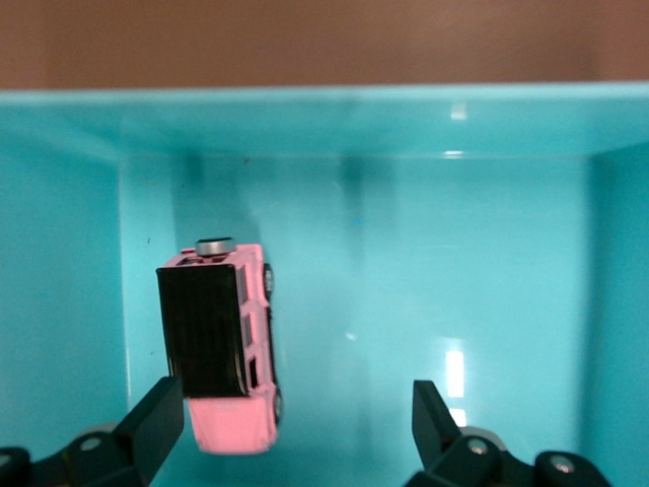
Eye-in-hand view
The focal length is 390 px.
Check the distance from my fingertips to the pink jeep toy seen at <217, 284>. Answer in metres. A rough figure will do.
0.07 m.
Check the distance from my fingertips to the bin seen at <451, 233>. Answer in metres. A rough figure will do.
0.13 m.
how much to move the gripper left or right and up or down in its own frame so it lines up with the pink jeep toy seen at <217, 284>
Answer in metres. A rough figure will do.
Left 0.04 m and up 0.04 m.
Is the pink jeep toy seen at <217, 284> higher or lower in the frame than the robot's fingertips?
Higher.
